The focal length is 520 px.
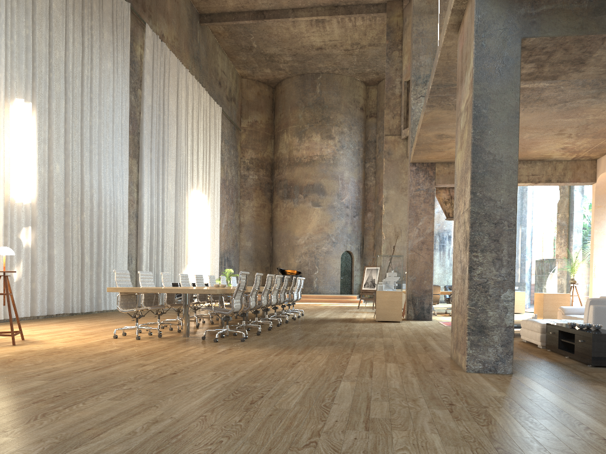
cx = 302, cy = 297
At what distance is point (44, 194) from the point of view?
36.4 ft

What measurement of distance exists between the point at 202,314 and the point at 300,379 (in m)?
7.03

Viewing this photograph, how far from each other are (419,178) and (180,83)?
10.3 meters

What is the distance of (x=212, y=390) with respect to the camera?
162 inches

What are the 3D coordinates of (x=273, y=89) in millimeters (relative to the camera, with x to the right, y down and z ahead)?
(-1605, -11394, 28499)

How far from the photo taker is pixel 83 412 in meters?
3.36

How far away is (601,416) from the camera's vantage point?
11.4ft

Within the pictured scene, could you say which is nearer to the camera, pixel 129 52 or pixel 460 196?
pixel 460 196

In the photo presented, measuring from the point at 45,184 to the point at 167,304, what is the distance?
4.91 metres

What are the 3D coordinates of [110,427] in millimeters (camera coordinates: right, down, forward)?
(-1117, 757, 3017)

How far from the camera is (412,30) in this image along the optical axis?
12623 millimetres

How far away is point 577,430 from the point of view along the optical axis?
3.11 m

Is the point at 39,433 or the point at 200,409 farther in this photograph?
the point at 200,409

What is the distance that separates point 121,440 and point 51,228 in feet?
32.7

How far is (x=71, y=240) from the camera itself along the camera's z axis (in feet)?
40.0

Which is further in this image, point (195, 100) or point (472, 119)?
point (195, 100)

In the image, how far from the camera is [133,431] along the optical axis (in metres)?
2.95

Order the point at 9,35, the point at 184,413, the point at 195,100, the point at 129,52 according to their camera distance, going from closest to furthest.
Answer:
the point at 184,413 → the point at 9,35 → the point at 129,52 → the point at 195,100

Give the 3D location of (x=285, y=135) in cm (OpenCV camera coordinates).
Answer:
(-91, -849, 2721)

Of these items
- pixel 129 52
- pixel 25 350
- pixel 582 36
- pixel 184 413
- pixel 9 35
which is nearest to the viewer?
pixel 184 413

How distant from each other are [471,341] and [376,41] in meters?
21.2

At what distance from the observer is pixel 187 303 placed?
8037mm

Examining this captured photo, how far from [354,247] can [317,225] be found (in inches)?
93.1
